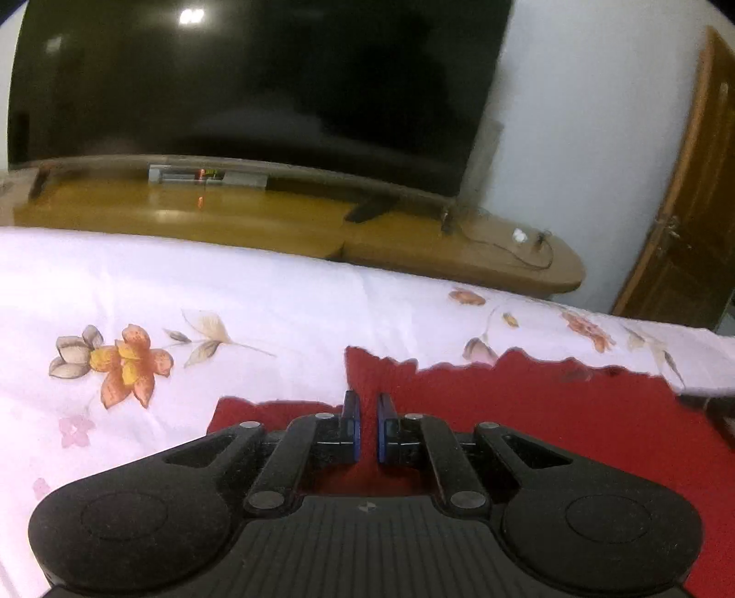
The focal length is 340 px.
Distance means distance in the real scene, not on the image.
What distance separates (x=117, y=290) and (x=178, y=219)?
39.7 centimetres

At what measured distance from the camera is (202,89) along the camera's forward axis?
50.1 centimetres

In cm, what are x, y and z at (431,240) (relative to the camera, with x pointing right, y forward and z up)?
(12.2, 64.1, 14.8)

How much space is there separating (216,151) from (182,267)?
1.652ft

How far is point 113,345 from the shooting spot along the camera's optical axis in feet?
0.474

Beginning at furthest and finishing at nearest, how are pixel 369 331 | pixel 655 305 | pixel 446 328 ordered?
1. pixel 655 305
2. pixel 446 328
3. pixel 369 331

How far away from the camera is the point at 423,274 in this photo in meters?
0.587

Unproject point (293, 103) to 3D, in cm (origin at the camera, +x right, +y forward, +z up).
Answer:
(-14.0, 55.1, 40.7)

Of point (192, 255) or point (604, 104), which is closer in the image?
point (192, 255)

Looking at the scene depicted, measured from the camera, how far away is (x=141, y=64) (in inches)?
16.99

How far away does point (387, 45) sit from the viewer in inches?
19.50

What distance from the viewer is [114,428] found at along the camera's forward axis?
113mm

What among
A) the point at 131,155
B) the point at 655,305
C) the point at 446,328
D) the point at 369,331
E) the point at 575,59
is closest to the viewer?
the point at 369,331

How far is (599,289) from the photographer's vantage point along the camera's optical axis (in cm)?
122.1

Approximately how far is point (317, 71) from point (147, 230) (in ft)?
1.371

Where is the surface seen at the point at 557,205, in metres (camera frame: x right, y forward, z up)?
(0.649, 1.004, 0.386)

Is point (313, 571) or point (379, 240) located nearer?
point (313, 571)

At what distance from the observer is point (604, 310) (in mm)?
1277

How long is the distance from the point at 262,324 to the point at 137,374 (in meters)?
0.078

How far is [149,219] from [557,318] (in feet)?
2.024

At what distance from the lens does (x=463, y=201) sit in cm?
84.0

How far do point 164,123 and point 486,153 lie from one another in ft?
2.484

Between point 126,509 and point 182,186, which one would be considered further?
point 182,186
